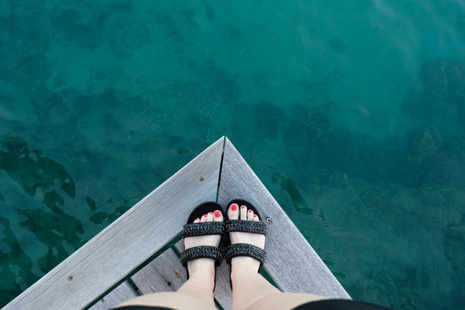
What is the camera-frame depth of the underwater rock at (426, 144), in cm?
238.1
